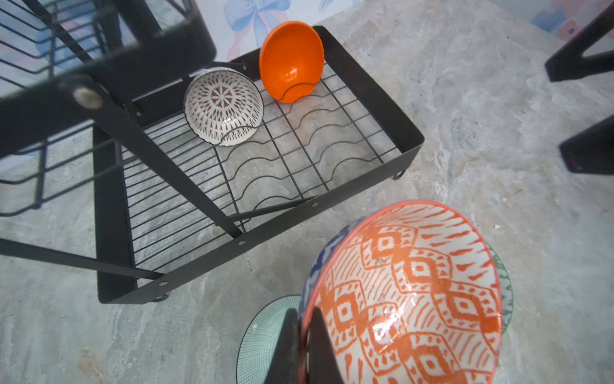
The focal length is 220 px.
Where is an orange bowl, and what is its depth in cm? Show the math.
Position in the image: (293, 50)
Edge pixels: (259, 62), (324, 62)
Apparent size = 324 - 259 = 65 px
Physical size ≈ 11.1 cm
Depth = focal length × physical size / apparent size = 220 × 11.1 / 65 = 37.6 cm
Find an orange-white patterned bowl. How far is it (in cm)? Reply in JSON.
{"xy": [406, 293], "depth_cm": 14.2}
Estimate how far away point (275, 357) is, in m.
0.07
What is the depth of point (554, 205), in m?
0.29
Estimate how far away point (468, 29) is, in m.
0.44
